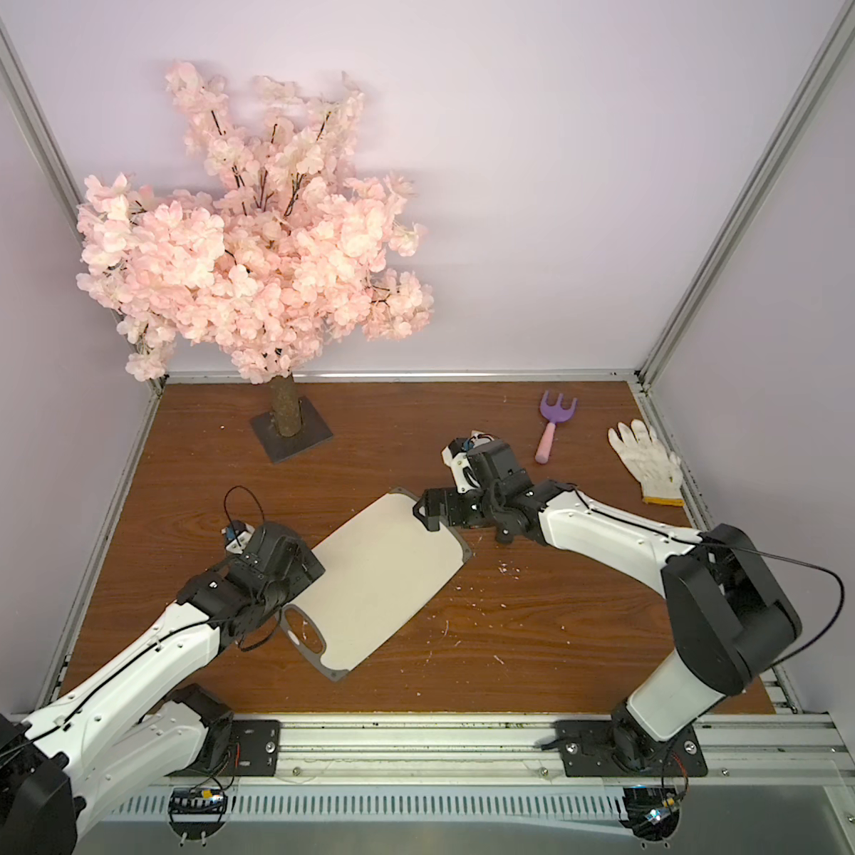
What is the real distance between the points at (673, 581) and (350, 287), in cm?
51.9
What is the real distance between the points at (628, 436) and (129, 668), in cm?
102.5
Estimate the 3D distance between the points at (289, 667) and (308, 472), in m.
0.393
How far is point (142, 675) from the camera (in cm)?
49.2
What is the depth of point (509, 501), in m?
0.692
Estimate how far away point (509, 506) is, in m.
0.689
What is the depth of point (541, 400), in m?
1.172
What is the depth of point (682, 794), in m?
0.700
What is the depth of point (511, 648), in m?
0.837
